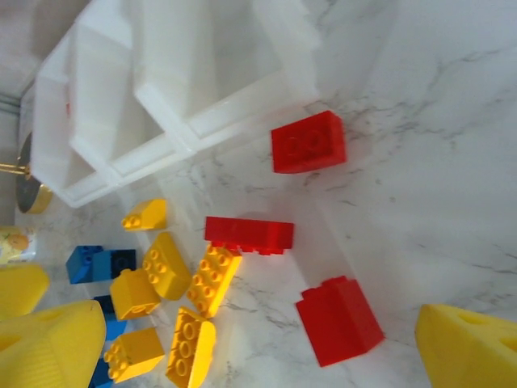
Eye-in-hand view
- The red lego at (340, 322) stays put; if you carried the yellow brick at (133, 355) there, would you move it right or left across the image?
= right
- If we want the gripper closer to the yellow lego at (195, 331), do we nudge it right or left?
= left
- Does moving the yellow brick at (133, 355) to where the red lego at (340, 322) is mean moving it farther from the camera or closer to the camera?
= closer
